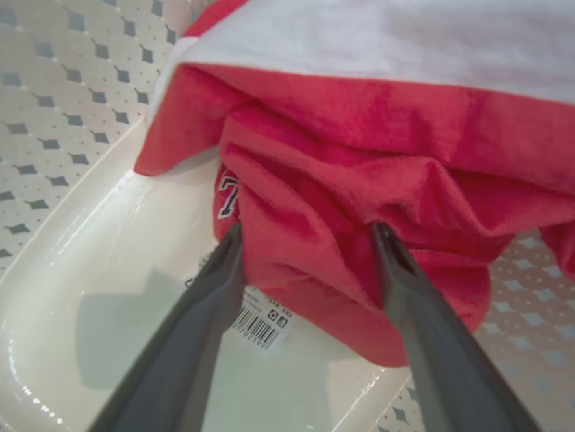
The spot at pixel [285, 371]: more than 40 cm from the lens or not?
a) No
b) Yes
a
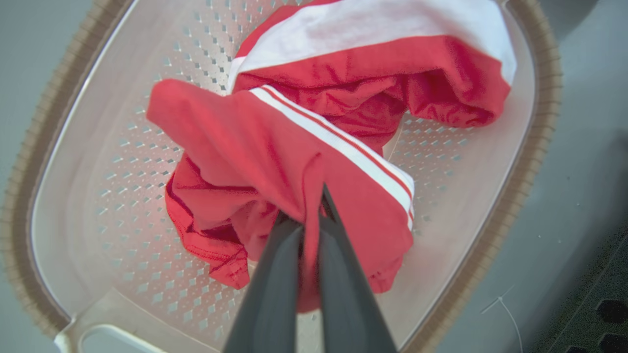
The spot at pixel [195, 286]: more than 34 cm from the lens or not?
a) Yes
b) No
b
